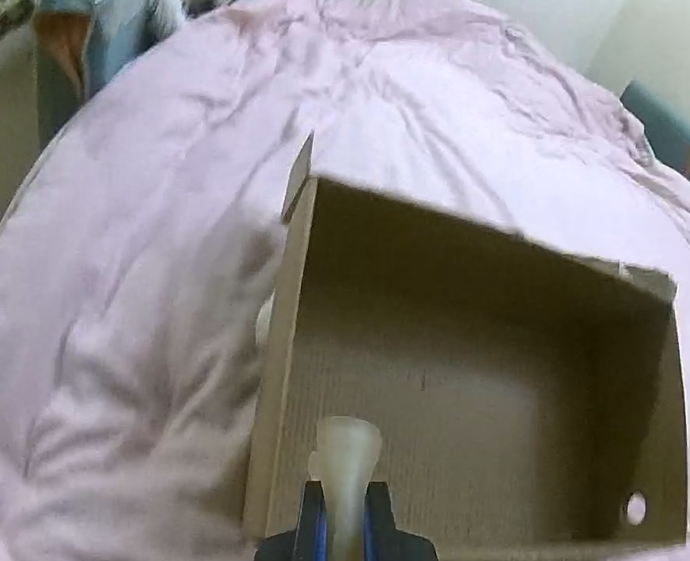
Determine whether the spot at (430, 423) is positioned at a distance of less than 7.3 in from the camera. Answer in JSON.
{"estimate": false}
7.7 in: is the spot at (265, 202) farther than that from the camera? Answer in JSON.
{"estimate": true}
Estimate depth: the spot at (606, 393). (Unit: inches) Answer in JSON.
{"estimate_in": 13.8}
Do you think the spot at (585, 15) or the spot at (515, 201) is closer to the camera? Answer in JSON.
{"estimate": "spot at (515, 201)"}
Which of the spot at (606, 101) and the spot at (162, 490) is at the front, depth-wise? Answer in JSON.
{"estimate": "spot at (162, 490)"}
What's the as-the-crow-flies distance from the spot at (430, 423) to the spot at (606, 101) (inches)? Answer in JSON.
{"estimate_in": 55.7}
